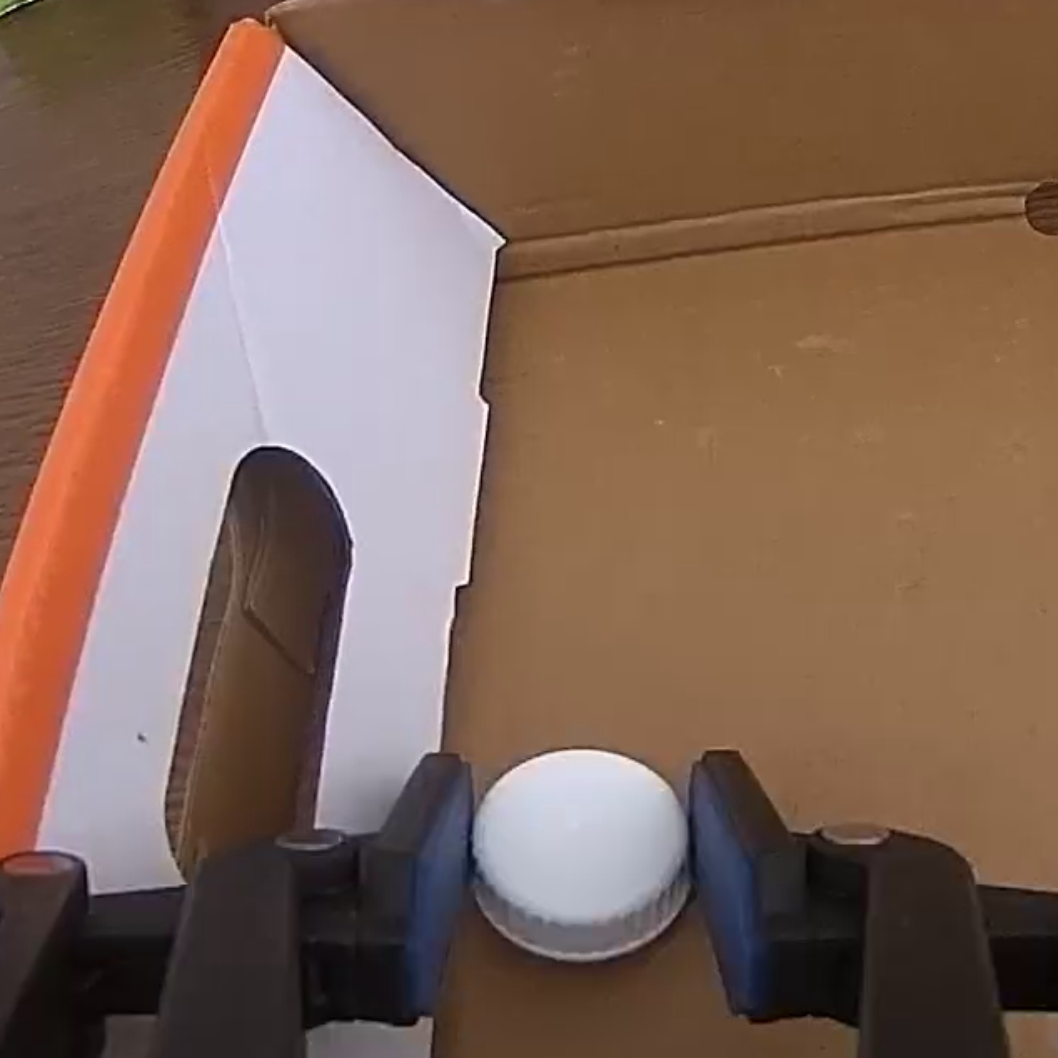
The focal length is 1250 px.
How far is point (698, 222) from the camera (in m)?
0.23
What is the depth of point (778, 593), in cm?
19.6
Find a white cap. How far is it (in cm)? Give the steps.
Location: (578, 835)
Edge pixels: (577, 748), (583, 960)
Apparent span = √((583 − 577)² + (960 − 748)²) = 212 px
Actual span ≈ 2.6 cm
Distance = focal length × actual span / apparent span = 1250 × 2.6 / 212 = 15.3 cm
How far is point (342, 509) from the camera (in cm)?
18.2
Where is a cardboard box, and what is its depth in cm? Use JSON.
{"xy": [1052, 376], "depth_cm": 20.8}
